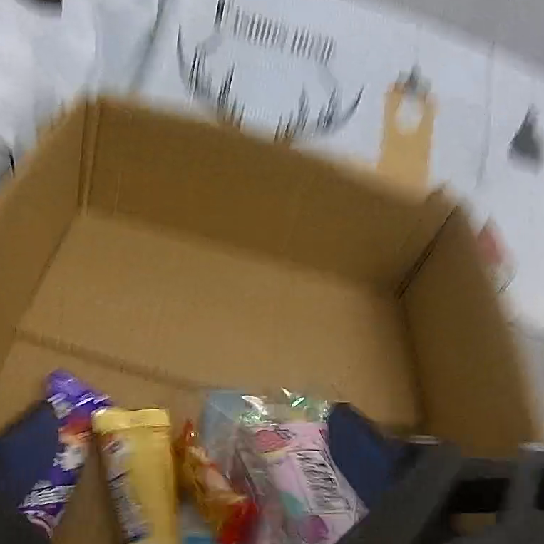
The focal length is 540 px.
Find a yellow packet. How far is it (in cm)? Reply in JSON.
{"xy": [132, 438], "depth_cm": 24.8}
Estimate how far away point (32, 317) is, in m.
0.316
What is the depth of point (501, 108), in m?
0.499
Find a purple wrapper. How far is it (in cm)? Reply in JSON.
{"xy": [73, 400], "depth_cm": 27.4}
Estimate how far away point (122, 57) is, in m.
0.430
